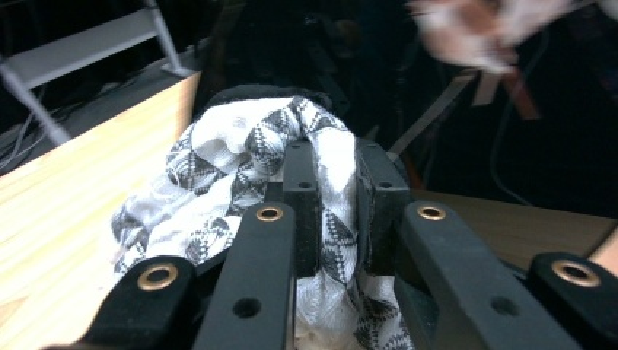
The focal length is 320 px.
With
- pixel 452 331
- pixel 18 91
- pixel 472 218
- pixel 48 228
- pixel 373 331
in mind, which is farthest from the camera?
pixel 18 91

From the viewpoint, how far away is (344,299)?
0.267ft

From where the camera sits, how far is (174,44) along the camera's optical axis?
6.694ft

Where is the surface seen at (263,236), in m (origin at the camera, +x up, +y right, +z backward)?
(-0.013, -0.009, -0.065)

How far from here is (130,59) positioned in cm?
194.8

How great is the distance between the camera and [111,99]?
1826 mm

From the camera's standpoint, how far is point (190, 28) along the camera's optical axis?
6.792 feet

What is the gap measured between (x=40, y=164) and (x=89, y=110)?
5.708 feet

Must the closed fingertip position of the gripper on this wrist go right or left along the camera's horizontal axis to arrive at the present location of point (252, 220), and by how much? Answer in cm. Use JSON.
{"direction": "left", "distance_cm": 1.7}

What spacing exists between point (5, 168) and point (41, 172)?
1.568m

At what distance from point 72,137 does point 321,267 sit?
192.4 centimetres

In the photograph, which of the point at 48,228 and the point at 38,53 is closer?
the point at 48,228

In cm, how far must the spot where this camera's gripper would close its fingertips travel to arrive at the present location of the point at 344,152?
0.9

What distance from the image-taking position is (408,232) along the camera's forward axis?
0.072 m

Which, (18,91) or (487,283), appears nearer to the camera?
(487,283)

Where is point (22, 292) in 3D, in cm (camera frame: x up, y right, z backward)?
(-8.5, -20.9, -22.9)

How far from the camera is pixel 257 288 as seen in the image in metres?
0.053

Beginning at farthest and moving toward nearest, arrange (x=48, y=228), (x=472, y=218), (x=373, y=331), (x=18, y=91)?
1. (x=18, y=91)
2. (x=48, y=228)
3. (x=472, y=218)
4. (x=373, y=331)

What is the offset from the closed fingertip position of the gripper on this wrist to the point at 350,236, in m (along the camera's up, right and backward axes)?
(-0.022, 0.007, 0.016)

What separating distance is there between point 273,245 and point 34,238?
30.7 centimetres

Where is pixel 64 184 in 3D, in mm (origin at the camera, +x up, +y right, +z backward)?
(-9, -244, -314)

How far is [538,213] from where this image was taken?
234 millimetres

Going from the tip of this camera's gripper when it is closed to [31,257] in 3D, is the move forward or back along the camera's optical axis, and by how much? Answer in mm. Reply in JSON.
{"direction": "forward", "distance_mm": 144}

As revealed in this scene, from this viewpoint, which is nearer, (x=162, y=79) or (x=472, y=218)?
(x=472, y=218)

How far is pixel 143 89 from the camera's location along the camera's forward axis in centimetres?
187.7

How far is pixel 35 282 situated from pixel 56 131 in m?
1.712

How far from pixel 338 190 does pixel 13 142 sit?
2.089 m
